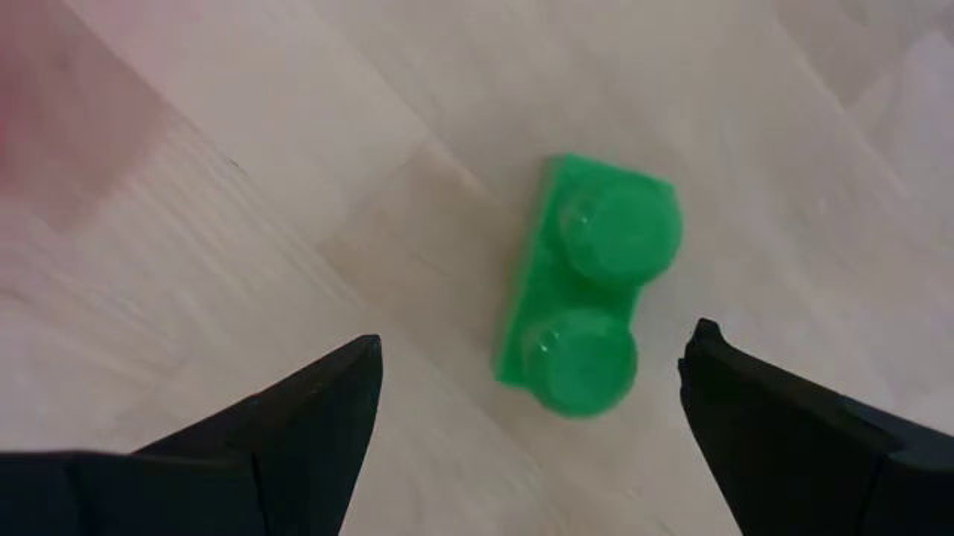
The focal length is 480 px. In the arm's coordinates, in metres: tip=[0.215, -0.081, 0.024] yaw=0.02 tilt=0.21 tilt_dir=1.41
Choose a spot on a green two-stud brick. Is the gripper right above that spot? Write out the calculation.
Green two-stud brick: at (588, 286)
Spot straight below the gripper: (523, 345)
Offset right in the picture ≈ 0.016 m
Offset up in the picture ≈ 0.014 m
Picture right, in the arm's axes = (cos(yaw), sin(yaw)) = (cos(0.02), sin(0.02)) = (1.000, 0.020)
Picture up, in the arm's axes = (-sin(yaw), cos(yaw)) = (-0.020, 1.000)
Move = offset right * picture right + offset up * picture up = 0.016 * (1.000, 0.020) + 0.014 * (-0.020, 1.000) = (0.016, 0.014) m
Goal = tip + move = (0.215, -0.081) + (0.016, 0.014) = (0.231, -0.067) m
Distance to move = sqrt(0.016^2 + 0.014^2) = 0.021 m
Lined up (within 0.02 m)? 0.021 >= 0.02, so no
